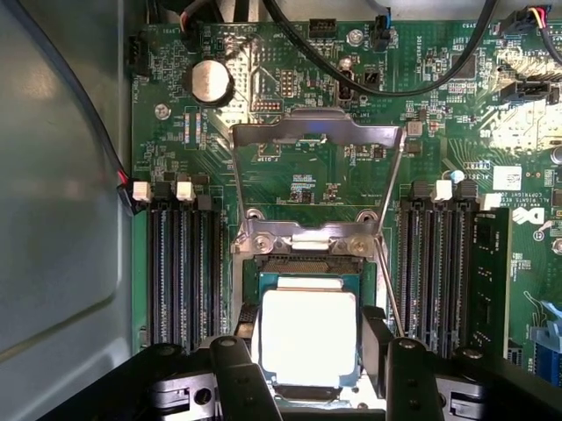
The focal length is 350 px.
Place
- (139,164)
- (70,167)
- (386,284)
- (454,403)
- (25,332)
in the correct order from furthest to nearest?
(139,164) → (386,284) → (70,167) → (25,332) → (454,403)

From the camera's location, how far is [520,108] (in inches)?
6.44

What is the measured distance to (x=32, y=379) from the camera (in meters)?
0.12

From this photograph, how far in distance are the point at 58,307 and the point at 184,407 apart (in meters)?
0.07

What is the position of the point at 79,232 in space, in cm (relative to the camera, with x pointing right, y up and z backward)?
(-8.1, -0.7, -13.8)

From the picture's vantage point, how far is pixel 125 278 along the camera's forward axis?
17.2 cm

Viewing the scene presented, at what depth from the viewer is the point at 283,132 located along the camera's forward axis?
11.9cm

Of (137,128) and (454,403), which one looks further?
(137,128)

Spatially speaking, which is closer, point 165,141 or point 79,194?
point 79,194

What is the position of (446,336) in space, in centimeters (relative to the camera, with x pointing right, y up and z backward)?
(8.0, -5.9, -16.6)

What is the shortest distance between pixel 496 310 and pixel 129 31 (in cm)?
20.9

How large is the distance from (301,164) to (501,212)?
89 millimetres

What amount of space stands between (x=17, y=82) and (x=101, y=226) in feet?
0.22

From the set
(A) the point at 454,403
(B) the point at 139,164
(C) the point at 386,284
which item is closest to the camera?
(A) the point at 454,403

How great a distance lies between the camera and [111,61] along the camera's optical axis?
0.16m

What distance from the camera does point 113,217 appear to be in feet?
0.54

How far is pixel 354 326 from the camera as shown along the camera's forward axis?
136 millimetres

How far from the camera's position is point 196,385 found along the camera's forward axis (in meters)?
0.09

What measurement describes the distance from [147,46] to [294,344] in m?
0.16

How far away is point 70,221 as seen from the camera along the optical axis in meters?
0.13

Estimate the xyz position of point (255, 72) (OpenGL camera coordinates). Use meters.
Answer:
(-0.013, 0.070, -0.170)

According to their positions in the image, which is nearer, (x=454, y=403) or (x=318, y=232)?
(x=454, y=403)
